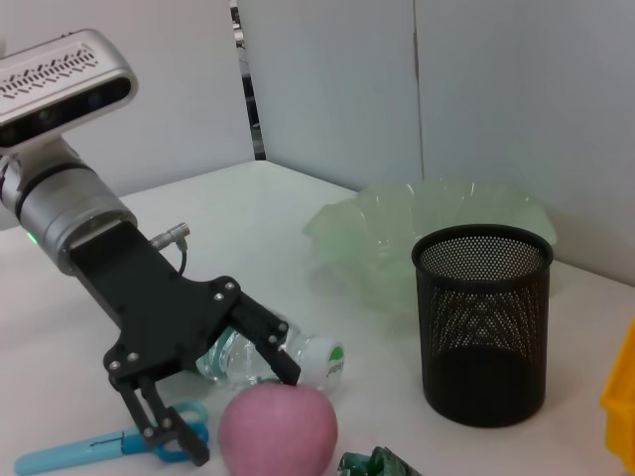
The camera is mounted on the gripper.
camera depth of the peach at x=277, y=425 - 33 centimeters
lens-to-point at x=376, y=74 distance - 71 centimeters
depth reading for the point at x=483, y=59 - 57 centimeters
range to the point at x=525, y=278 - 33 centimeters
estimated 3D distance, the point at x=16, y=300 to the point at x=265, y=86 - 49 centimeters
the point at x=532, y=397 camera distance - 37 centimeters
